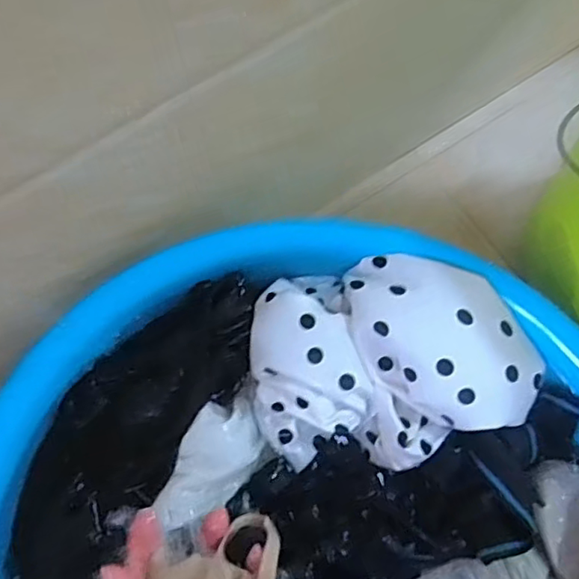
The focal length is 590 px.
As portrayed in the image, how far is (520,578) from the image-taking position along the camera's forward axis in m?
0.376

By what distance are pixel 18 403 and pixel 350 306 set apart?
0.250 metres

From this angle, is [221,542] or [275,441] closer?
[221,542]

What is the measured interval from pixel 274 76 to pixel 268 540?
0.291 m

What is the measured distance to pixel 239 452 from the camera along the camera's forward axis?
16.51 inches

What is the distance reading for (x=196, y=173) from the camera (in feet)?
1.441

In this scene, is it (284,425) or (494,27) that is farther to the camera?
(494,27)

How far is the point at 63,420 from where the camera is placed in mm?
431

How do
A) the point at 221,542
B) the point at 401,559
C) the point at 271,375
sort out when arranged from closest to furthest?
the point at 221,542, the point at 401,559, the point at 271,375

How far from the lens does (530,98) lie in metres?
0.659

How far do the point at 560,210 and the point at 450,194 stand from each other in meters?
0.168

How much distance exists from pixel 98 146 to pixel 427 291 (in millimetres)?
237

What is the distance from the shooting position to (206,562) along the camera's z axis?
32.4 cm

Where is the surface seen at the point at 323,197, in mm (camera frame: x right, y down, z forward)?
(35, -94, 601)

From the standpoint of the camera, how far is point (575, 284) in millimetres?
508

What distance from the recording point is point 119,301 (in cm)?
45.5

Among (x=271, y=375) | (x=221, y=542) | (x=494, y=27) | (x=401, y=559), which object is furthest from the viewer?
(x=494, y=27)

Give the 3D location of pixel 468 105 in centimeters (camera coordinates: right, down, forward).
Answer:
(19.1, -19.7, 63.0)

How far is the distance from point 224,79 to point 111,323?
0.203 meters

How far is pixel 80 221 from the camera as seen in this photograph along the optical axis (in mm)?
405

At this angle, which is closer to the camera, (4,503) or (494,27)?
(4,503)

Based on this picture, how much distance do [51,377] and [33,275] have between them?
7.6 centimetres

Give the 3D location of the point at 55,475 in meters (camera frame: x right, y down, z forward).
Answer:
(-0.166, 0.132, 0.418)
